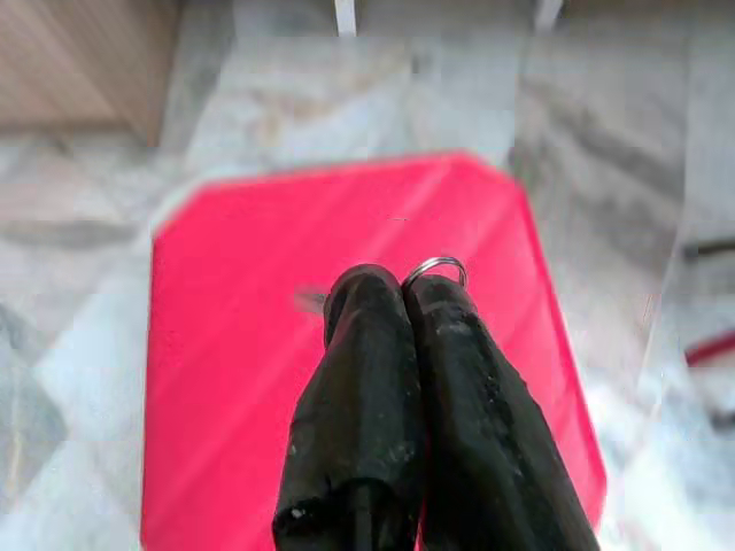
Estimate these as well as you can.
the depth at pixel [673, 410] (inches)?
Approximately 26.0 inches.
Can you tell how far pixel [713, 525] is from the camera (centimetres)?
Approximately 60.8 centimetres.
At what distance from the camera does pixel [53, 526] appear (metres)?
Approximately 0.650 metres.
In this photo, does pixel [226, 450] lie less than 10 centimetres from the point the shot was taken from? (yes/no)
No.
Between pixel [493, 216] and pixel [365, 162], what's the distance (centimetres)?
Approximately 54.1 centimetres.
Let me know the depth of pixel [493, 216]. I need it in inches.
Approximately 12.2 inches.
